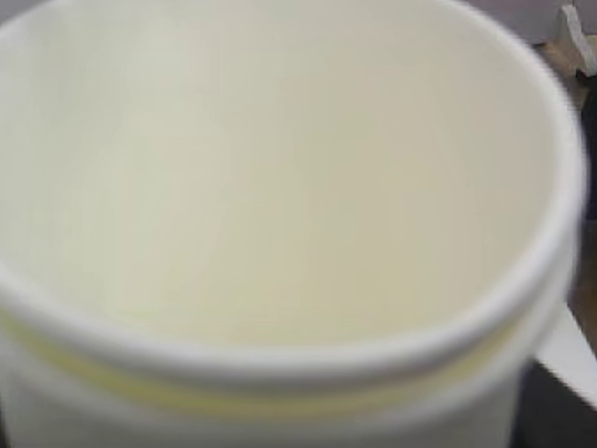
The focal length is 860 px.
Of the point at (107,434) and the point at (478,6), the one sitting further away is the point at (478,6).
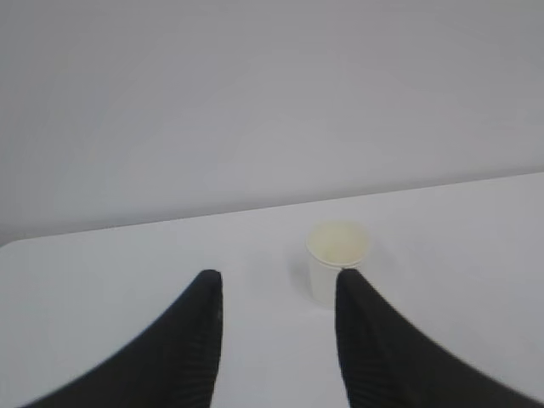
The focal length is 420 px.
Of the point at (284,107) and the point at (330,257), the one sitting further away is the point at (284,107).
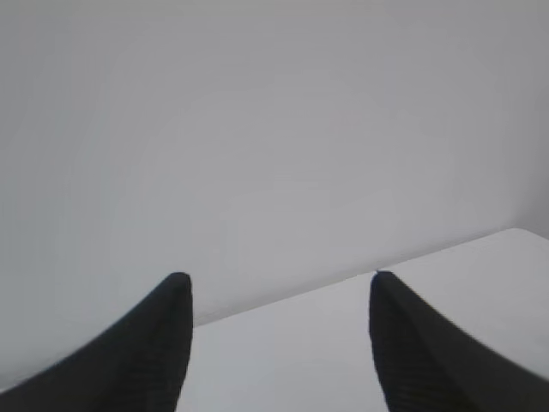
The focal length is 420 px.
Of the point at (262,182) and the point at (13,257), the one sitting further away is the point at (262,182).
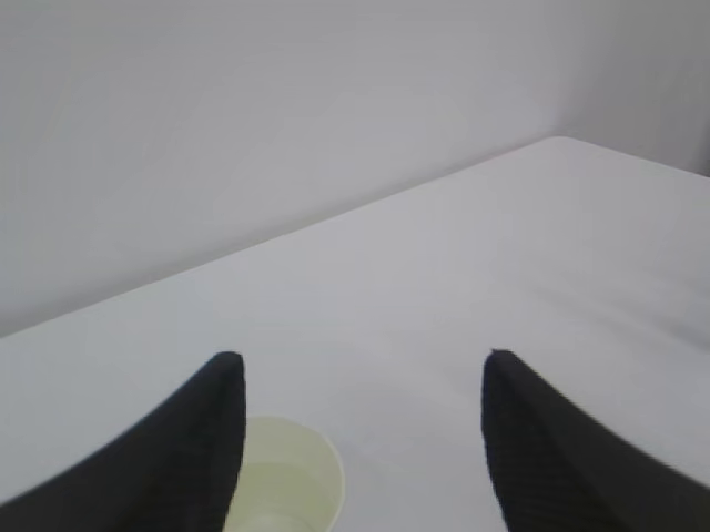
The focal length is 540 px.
Of the point at (411,326) and the point at (293,194), the one sitting further away is the point at (293,194).
